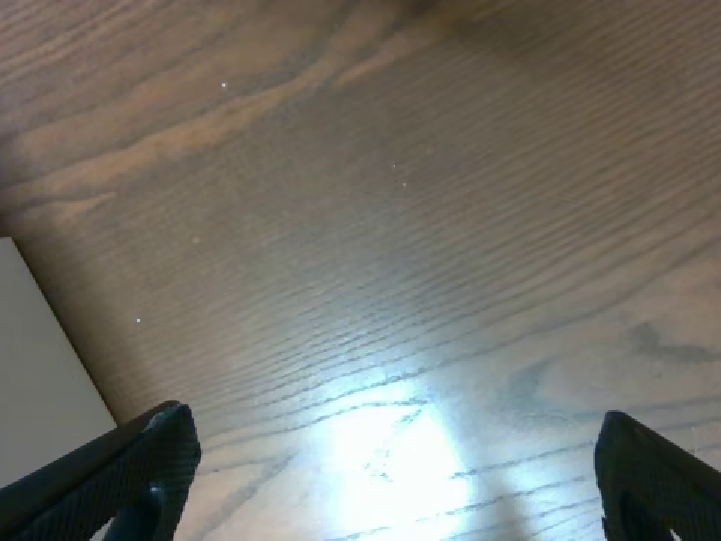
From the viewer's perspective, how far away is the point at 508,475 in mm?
280

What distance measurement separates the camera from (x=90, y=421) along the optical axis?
0.291 m

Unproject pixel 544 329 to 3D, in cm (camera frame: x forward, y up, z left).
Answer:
(26.2, -3.3, -10.1)

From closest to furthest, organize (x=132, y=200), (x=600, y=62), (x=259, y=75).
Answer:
(x=600, y=62)
(x=259, y=75)
(x=132, y=200)

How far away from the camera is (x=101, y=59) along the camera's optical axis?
0.270 metres

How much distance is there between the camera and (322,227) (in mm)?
269

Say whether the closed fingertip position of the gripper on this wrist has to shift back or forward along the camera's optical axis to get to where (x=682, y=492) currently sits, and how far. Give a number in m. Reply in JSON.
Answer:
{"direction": "back", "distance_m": 0.032}

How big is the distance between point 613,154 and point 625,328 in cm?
9.3

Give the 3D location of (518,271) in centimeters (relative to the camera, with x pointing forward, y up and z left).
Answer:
(25.9, 0.0, -8.6)

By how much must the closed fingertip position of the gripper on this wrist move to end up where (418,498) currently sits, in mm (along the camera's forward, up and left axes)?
(196, -102, -30)

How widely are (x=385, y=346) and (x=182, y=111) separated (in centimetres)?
17.0

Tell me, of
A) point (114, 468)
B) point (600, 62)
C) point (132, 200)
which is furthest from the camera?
point (132, 200)

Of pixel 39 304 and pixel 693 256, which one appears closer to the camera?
pixel 693 256

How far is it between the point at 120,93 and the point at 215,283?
0.115 metres

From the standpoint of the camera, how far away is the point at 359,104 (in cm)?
25.5

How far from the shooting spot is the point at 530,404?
271 millimetres

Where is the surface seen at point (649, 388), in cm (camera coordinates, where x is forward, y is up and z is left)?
(26.0, -6.5, -16.1)

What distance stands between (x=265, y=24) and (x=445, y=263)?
0.157 metres

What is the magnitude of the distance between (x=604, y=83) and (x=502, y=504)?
241 millimetres

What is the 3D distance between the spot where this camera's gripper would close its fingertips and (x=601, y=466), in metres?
0.041

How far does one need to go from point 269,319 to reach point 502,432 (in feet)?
0.488

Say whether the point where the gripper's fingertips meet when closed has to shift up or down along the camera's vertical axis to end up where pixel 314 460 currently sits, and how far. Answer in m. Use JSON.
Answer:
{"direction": "down", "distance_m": 0.080}

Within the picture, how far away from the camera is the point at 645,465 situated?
0.073m

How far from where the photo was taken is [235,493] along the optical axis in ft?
1.007

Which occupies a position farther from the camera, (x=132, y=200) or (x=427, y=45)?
(x=132, y=200)

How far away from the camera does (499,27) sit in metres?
0.239

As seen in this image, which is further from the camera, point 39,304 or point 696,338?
point 39,304
